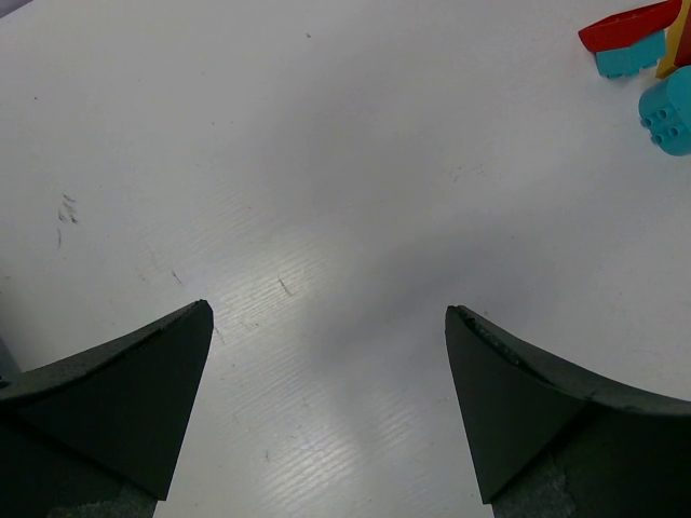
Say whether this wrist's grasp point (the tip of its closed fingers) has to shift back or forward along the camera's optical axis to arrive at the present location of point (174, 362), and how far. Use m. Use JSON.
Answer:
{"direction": "back", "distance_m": 0.031}

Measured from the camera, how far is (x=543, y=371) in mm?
87

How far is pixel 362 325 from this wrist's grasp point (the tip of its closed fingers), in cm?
18.9

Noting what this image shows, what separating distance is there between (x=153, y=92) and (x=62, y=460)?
34.2 cm

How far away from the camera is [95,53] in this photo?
349 millimetres

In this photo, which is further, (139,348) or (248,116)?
(248,116)

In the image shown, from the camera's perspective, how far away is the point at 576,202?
33.8cm

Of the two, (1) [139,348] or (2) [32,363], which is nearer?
(1) [139,348]

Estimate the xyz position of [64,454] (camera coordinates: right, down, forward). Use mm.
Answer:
(-49, 34, 73)

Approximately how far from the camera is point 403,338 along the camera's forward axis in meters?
0.333

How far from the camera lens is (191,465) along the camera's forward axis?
32.9 cm

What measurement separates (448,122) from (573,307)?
0.179m

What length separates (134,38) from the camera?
0.349m

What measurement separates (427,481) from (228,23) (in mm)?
405

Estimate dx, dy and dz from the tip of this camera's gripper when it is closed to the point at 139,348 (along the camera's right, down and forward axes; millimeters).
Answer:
(-43, 3, -49)

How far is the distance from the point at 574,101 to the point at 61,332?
0.457m

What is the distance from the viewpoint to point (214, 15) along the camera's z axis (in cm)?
35.0

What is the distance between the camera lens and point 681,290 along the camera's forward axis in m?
0.334

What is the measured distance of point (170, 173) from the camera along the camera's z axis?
0.342 m

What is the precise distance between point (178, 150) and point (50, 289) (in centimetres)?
15.3

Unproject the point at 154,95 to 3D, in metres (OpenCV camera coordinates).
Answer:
(-0.156, -0.137, 0.346)

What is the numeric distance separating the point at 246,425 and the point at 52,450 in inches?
10.96

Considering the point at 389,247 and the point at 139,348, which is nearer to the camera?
the point at 139,348

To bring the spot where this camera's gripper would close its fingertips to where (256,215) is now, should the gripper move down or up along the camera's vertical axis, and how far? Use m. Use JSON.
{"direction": "up", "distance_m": 0.055}

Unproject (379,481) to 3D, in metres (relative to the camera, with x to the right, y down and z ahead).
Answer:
(0.028, 0.172, 0.327)
